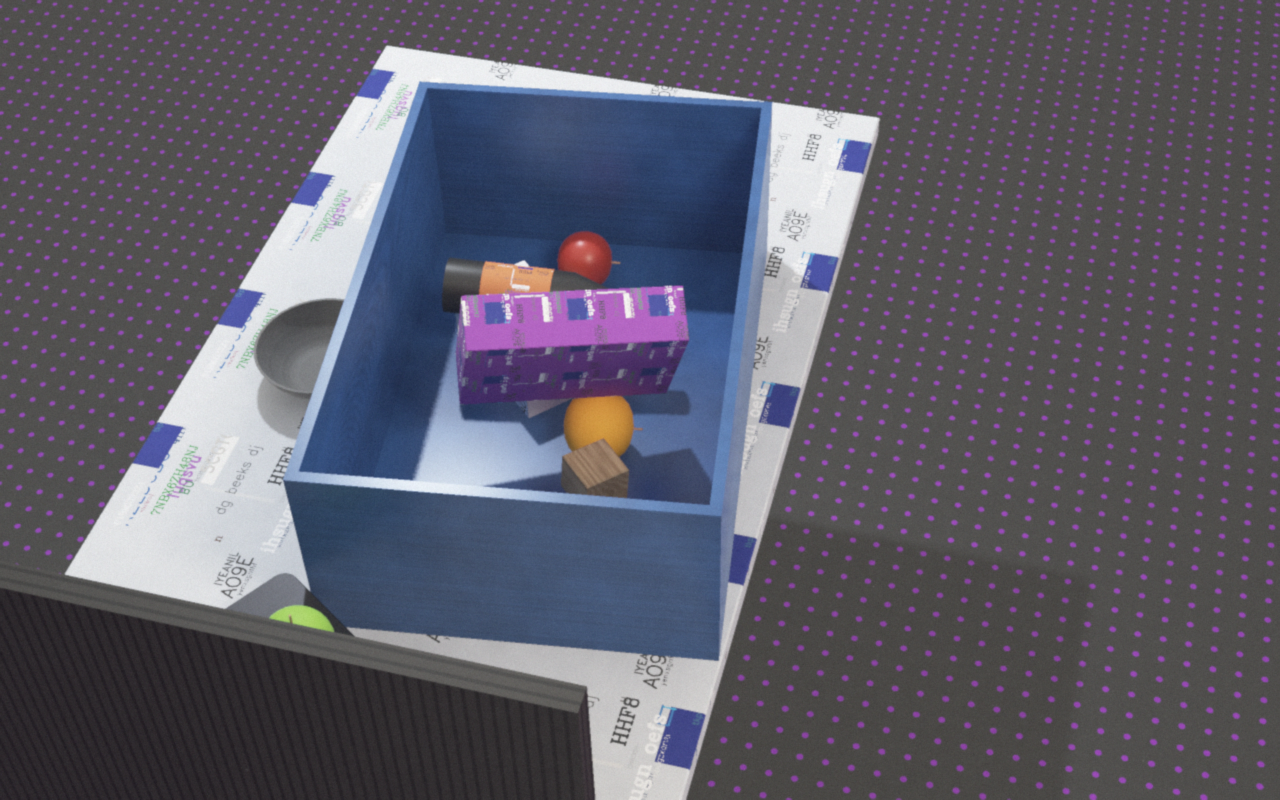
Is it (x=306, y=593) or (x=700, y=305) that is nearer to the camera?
(x=306, y=593)

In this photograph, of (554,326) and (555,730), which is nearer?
(555,730)

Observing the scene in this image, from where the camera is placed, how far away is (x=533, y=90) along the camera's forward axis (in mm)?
2063

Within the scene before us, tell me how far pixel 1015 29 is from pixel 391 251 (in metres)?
2.096

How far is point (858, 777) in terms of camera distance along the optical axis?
99.10 inches

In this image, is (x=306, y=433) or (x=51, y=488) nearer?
(x=306, y=433)

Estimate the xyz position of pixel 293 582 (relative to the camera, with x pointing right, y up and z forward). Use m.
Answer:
(-0.332, -0.175, 1.762)

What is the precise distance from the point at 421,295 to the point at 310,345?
0.456ft

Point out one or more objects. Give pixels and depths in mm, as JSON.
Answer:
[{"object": "box", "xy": [569, 344], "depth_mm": 1772}]

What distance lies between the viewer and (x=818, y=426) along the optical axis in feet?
9.732

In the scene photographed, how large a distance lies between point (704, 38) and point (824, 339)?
88.4cm

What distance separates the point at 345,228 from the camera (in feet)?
7.359

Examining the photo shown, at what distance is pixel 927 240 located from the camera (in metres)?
3.268

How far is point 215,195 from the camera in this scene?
3.398m

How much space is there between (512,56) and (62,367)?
111.6 centimetres

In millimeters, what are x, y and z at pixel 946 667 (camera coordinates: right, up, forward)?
(440, -384, 2639)

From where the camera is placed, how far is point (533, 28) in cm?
373.7

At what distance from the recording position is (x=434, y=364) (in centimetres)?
207.5
